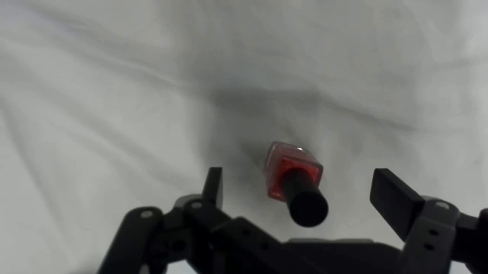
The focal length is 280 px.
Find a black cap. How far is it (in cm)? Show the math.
Location: (307, 204)
Edges: (287, 205), (318, 190)
Size in the image = √((318 - 287)² + (205 - 190)²) = 34 px
True size ≈ 1.6 cm
Depth = focal length · true size / size in the image = 280 · 1.6 / 34 = 13.2 cm
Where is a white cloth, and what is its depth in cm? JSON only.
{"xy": [156, 88], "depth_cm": 19.2}
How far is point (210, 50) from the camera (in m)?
0.187
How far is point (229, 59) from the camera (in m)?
0.188
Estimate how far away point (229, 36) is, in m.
0.185
